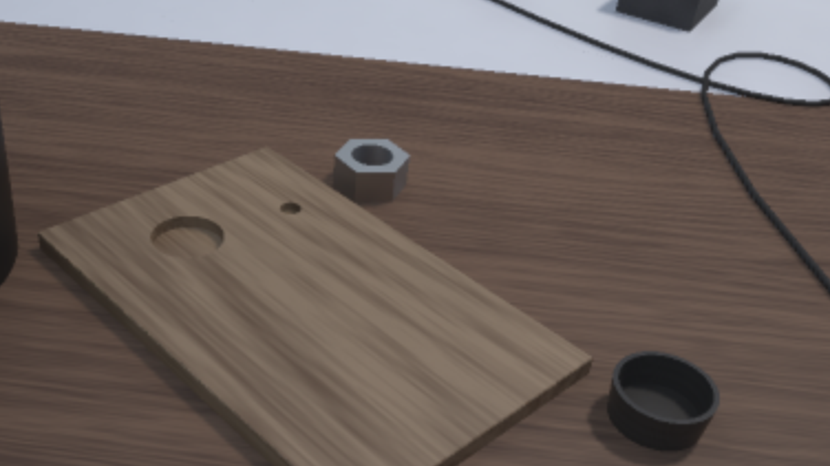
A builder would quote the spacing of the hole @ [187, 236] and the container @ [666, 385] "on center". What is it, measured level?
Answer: Approx. 0.208 m
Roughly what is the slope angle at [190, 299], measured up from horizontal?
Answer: Approx. 0°
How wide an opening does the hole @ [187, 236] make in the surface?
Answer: Approx. 0.032 m
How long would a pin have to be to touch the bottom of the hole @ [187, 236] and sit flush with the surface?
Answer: Approx. 0.006 m
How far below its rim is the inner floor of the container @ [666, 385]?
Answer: Approx. 0.013 m
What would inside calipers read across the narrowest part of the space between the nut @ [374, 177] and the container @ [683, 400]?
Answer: Approx. 0.150 m
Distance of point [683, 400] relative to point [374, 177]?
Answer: Approx. 0.177 m
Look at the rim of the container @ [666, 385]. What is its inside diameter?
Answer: Approx. 0.035 m
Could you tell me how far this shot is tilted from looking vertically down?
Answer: Approx. 56°
